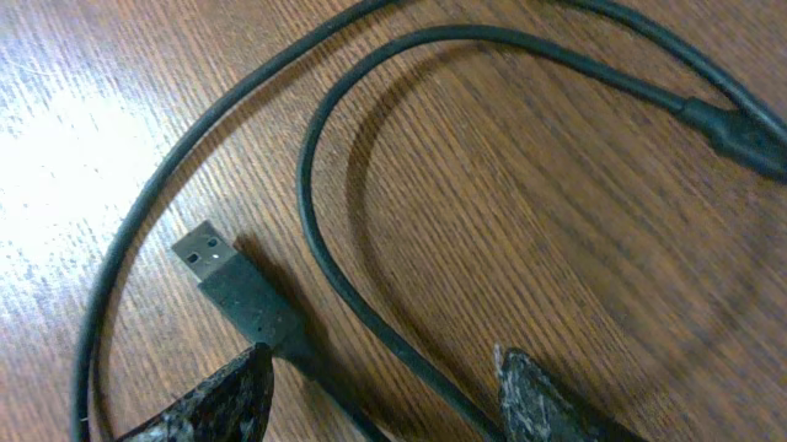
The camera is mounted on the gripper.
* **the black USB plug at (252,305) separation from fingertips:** 3.9 cm
